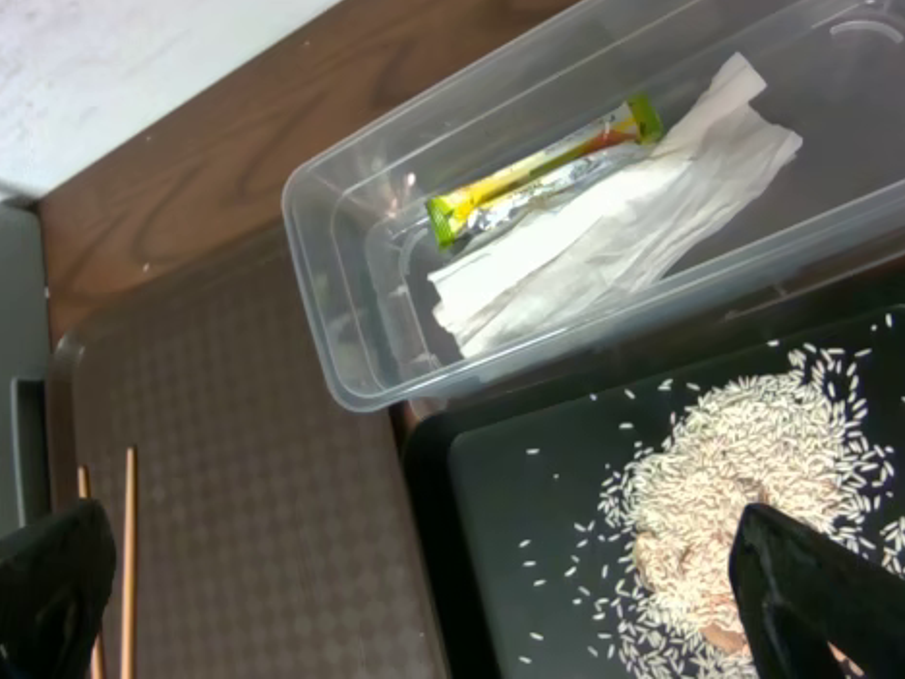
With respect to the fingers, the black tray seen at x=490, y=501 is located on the right.
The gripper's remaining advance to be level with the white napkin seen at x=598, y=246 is 10.1 in.
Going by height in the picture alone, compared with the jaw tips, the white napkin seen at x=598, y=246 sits higher.
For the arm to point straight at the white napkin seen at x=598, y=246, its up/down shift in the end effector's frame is 1.2 in down.
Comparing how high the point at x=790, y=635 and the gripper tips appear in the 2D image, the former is lower.
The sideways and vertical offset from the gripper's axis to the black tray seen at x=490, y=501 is 1.6 in right and 6.5 in down.
